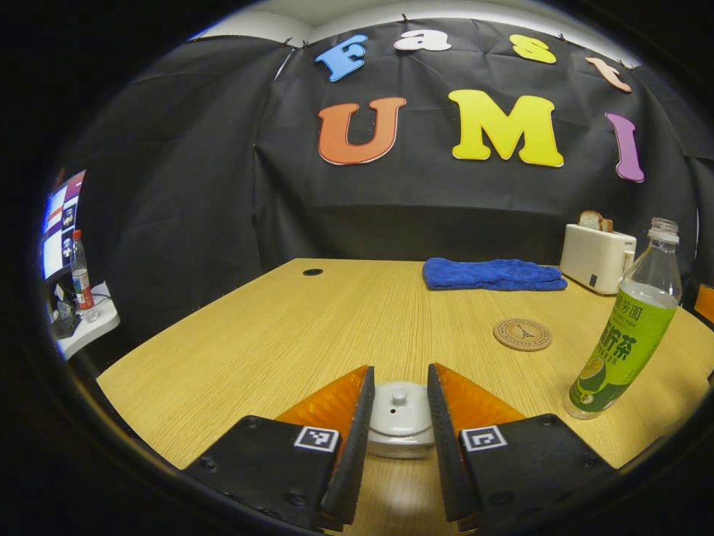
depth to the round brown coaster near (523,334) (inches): 10
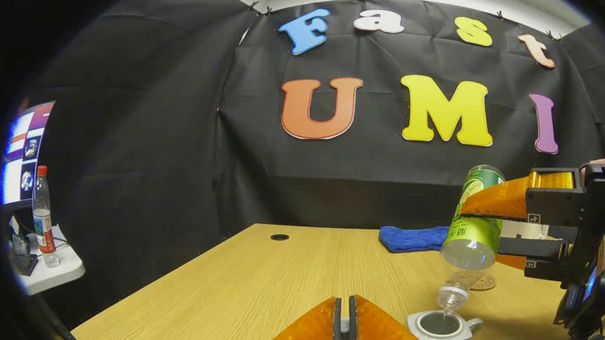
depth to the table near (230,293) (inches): 11
